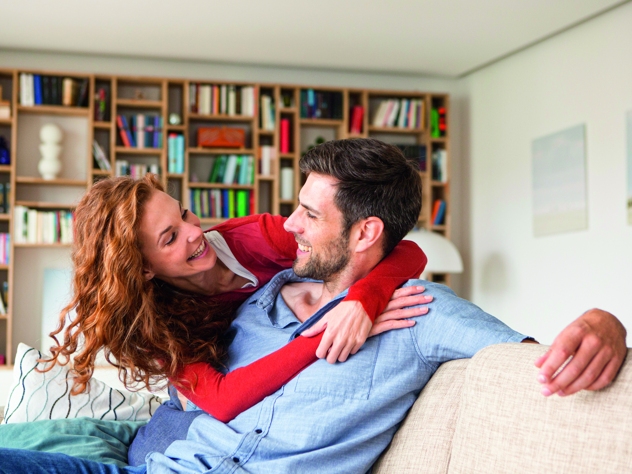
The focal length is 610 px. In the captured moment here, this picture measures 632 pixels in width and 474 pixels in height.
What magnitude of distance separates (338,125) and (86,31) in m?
2.11

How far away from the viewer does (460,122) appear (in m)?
5.58

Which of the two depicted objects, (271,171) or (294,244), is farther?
(271,171)

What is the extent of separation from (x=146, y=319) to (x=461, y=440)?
82 centimetres

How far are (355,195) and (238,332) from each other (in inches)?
18.5

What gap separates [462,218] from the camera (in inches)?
218

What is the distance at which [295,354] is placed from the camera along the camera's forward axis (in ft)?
4.31

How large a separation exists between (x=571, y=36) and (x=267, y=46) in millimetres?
2240

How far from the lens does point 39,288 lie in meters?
4.84

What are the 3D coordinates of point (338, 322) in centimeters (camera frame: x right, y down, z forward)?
(5, 18, 124)

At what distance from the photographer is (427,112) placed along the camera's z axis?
5.24m

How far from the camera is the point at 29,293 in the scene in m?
4.82

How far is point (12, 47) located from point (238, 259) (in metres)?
3.94

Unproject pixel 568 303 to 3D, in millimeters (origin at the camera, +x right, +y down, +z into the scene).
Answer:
(1786, 473, 4319)

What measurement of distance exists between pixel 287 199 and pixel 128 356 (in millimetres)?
3564

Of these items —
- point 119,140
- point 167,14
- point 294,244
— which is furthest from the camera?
point 119,140

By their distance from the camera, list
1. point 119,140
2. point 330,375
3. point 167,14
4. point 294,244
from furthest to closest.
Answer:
1. point 119,140
2. point 167,14
3. point 294,244
4. point 330,375

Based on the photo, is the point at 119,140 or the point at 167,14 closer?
the point at 167,14

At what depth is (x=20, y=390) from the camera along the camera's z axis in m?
1.73

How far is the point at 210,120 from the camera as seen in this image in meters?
5.06

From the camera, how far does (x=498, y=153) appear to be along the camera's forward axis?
5078mm

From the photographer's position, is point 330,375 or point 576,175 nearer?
point 330,375

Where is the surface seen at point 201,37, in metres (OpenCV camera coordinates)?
(-0.86, -1.49, 4.53)
